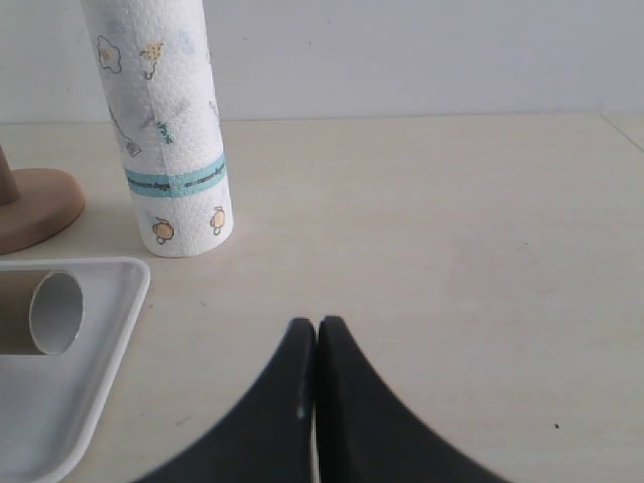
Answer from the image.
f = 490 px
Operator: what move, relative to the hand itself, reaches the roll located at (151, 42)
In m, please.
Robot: left by 0.11 m; up by 0.07 m; forward by 0.25 m
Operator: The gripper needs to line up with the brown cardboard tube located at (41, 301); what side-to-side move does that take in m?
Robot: left by 0.16 m
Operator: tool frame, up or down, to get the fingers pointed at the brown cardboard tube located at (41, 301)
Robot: down
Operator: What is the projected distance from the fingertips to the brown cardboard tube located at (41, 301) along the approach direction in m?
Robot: 0.16 m
